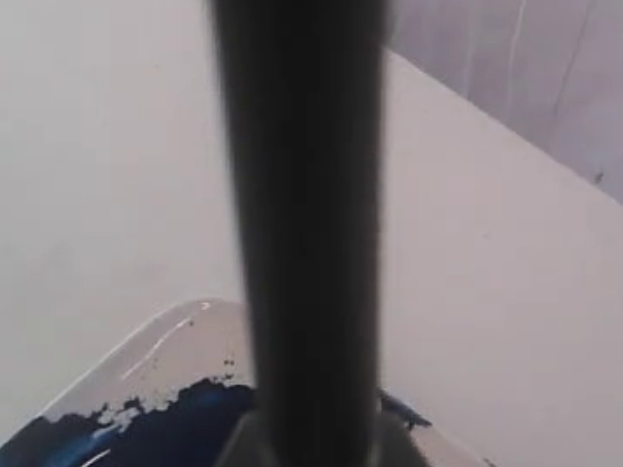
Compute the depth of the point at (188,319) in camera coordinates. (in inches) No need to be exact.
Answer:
17 in
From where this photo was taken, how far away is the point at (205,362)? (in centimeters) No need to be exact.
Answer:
40 cm
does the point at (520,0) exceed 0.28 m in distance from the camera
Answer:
Yes
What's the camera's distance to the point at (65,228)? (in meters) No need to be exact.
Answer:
0.47 m
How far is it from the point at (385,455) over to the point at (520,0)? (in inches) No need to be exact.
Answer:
20 in
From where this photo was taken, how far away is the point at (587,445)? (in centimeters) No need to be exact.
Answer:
38 cm
